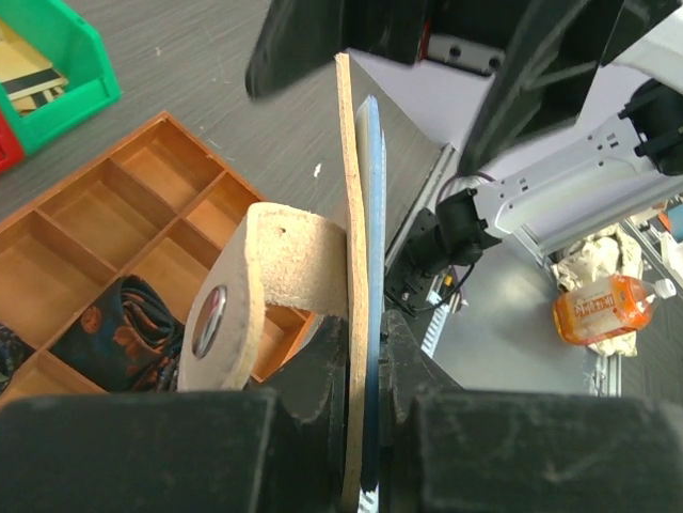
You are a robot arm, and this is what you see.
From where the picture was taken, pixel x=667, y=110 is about 0.434 metres away.
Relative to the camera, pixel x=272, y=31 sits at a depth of 0.179 metres.
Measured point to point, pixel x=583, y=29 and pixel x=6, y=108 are 0.429 metres apart.
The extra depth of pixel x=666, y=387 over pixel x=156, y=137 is 2.488 metres.
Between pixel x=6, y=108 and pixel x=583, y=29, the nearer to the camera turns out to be pixel x=583, y=29.
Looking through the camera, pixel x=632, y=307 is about 0.750 metres away.
